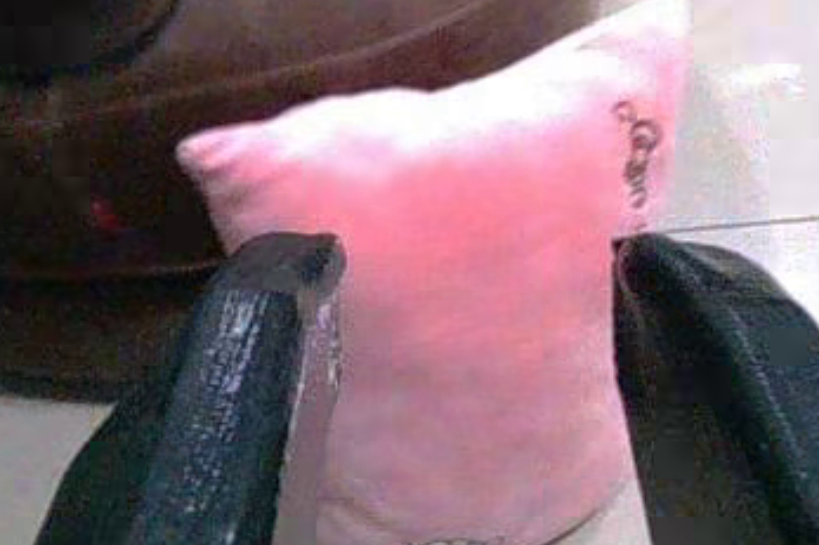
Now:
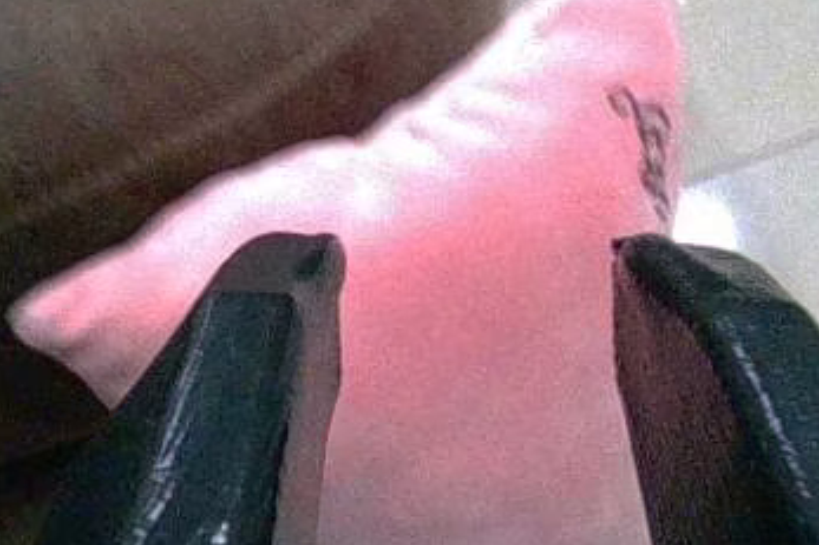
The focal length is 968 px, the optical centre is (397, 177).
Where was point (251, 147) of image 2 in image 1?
[358, 82]
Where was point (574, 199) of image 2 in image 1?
[568, 169]
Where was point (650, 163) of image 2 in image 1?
[633, 161]
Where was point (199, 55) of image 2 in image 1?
[336, 11]
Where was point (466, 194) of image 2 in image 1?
[490, 143]
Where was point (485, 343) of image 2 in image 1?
[480, 250]
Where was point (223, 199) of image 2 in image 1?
[328, 111]
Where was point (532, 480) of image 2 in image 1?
[494, 367]
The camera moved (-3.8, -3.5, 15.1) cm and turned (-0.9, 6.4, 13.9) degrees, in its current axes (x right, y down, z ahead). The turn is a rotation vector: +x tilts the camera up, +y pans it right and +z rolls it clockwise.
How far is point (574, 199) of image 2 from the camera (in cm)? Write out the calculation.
Match in image 1: (568, 169)
Lens distortion: small
With the camera's turn undone = (568, 169) rotated by (0.9, -6.4, -13.9) degrees = (451, 127)
Disparity in x = 451 - 574 = -123 px
Pixels from centre = 451 - 397 = 54 px
Depth = (focal length × move right - pixels from centre × move ahead) / disparity = (968 × (-3.8) - 54 × 15.1) / (-123) = (-3678.4 - 815.4) / (-123) = -4493.8 / (-123) = 36.5 cm
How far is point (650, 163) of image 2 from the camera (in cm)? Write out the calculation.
Match in image 1: (633, 161)
Lens distortion: small
With the camera's turn undone = (633, 161) rotated by (0.9, -6.4, -13.9) degrees = (510, 104)
Disparity in x = 510 - 650 = -140 px
Pixels from centre = 510 - 397 = 113 px
Depth = (focal length × move right - pixels from centre × move ahead) / disparity = (968 × (-3.8) - 113 × 15.1) / (-140) = (-3678.4 - 1706.3) / (-140) = -5384.7 / (-140) = 38.5 cm
